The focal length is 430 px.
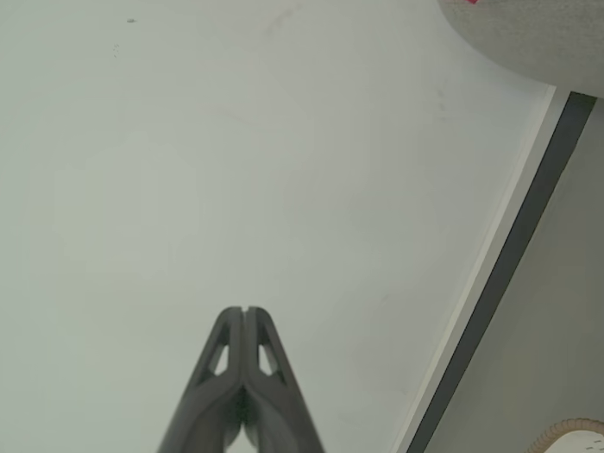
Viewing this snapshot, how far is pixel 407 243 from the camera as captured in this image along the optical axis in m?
0.659

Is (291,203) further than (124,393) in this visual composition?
No

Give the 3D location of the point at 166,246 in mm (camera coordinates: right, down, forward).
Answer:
(-194, 27, 592)

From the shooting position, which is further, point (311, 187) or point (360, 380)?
point (360, 380)

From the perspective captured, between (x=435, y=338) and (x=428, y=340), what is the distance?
0.040 ft

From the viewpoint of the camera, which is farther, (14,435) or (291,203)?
(14,435)

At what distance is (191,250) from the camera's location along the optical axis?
601mm

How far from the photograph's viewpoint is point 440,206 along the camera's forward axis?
25.32 inches

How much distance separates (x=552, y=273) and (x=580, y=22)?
47.2 cm

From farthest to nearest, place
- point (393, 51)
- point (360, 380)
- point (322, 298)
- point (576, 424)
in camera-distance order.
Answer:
1. point (360, 380)
2. point (322, 298)
3. point (393, 51)
4. point (576, 424)

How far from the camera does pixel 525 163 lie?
24.77 inches

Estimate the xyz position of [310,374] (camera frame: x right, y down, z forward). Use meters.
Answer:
(0.015, 0.263, 0.731)

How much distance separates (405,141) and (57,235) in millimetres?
490

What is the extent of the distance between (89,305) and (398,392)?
57.2 centimetres

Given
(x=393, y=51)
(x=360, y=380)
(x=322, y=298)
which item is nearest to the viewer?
(x=393, y=51)

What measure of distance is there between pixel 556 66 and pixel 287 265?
40.6 centimetres

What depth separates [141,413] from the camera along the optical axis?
70.8 cm

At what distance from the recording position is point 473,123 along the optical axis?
1.978ft

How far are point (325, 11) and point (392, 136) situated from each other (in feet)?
0.557

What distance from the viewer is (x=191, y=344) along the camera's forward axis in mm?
663

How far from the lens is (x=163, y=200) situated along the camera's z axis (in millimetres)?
566

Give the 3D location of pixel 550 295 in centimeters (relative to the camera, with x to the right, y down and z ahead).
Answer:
(35.7, 10.1, 64.0)

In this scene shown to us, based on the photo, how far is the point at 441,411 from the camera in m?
0.814
